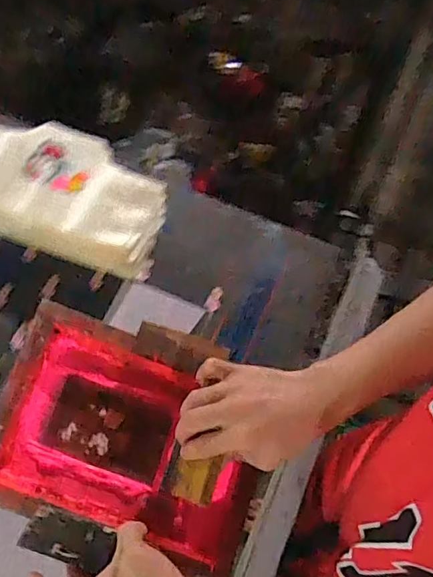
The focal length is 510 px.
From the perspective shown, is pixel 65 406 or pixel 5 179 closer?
pixel 65 406

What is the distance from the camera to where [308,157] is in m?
1.790

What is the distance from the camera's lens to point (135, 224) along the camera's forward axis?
2.123 feet

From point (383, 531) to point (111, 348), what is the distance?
0.308m

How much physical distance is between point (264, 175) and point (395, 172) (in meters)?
0.439

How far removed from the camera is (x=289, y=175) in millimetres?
1769

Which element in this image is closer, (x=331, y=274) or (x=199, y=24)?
(x=331, y=274)

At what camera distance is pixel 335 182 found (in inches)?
71.21

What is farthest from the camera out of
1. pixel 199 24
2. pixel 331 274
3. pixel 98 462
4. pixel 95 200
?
pixel 199 24

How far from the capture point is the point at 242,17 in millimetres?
1926

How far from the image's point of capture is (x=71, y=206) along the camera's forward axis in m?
0.632

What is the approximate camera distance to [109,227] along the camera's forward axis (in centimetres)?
62.8

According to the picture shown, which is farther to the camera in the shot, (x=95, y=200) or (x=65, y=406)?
(x=95, y=200)

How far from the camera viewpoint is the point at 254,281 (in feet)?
2.308

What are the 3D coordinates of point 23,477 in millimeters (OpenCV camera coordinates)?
(-193, 189, 477)

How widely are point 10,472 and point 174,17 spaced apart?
6.111ft

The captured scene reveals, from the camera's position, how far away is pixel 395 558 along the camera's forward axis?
0.360 metres

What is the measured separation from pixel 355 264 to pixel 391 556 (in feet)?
1.391

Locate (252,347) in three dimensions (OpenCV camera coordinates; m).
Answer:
(0.045, 0.081, 0.678)

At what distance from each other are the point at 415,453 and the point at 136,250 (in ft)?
1.257

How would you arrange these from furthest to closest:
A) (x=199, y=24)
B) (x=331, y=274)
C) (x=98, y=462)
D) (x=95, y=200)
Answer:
(x=199, y=24), (x=331, y=274), (x=95, y=200), (x=98, y=462)

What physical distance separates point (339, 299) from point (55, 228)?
0.377 m

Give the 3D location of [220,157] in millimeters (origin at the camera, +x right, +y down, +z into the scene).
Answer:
(1, -414, 1734)
